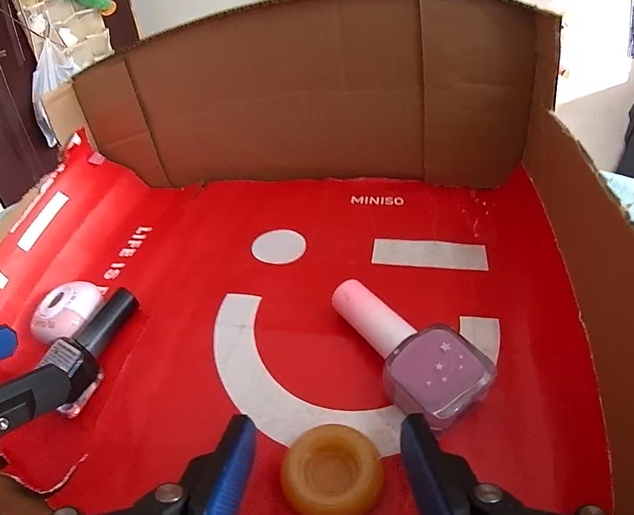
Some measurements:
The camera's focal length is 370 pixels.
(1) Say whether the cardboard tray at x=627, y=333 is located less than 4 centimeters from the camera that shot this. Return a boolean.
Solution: False
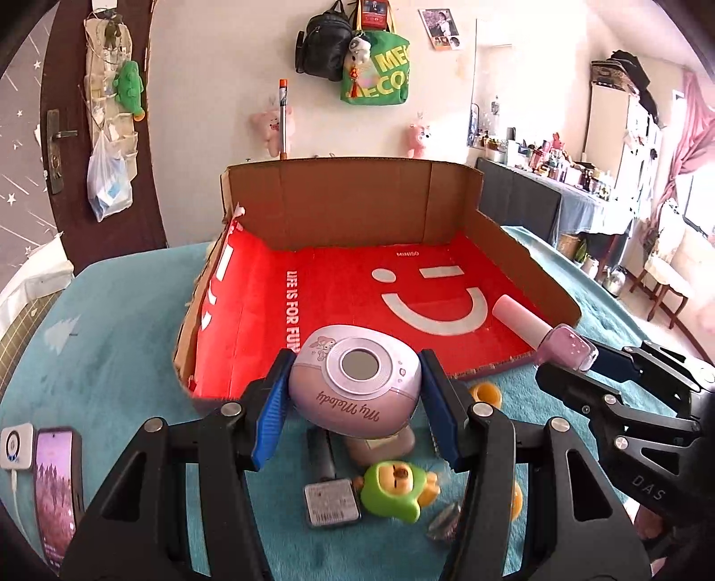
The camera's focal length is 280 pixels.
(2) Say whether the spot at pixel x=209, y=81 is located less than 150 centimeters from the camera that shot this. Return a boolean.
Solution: True
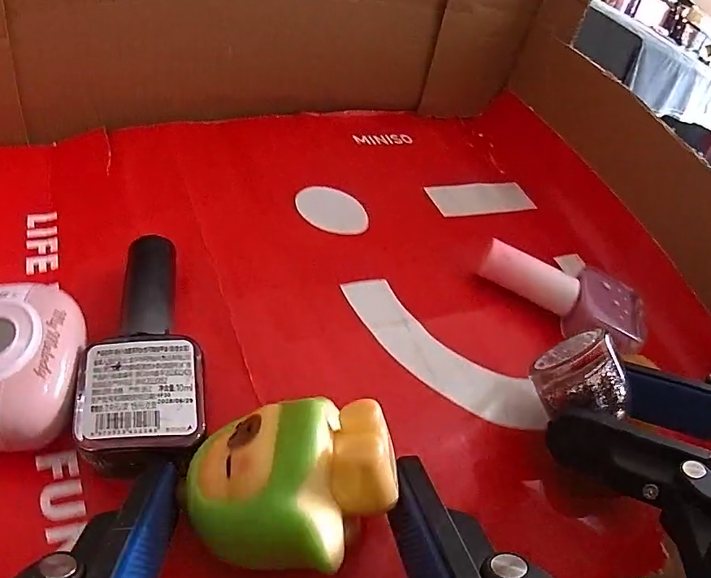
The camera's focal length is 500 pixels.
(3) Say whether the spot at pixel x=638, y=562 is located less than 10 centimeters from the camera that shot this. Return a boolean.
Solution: False
